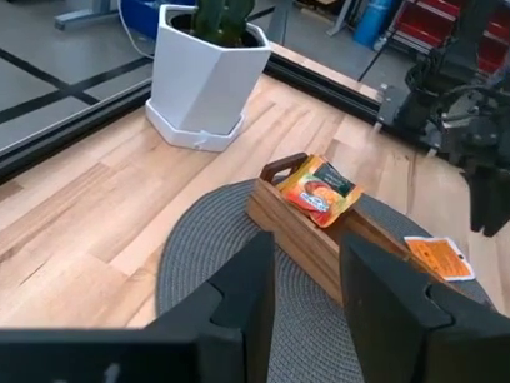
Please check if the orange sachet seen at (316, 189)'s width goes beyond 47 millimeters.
yes

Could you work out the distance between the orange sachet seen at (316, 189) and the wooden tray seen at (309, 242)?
It's about 5.7 centimeters.

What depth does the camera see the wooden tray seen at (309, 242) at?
About 39.4 centimeters.

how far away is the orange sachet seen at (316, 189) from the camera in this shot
Somewhere near 42.0 centimeters.

